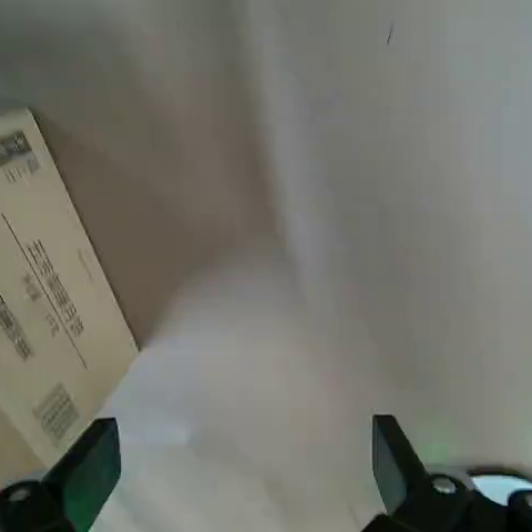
range to the box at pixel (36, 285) from gripper tips: 0.318 m
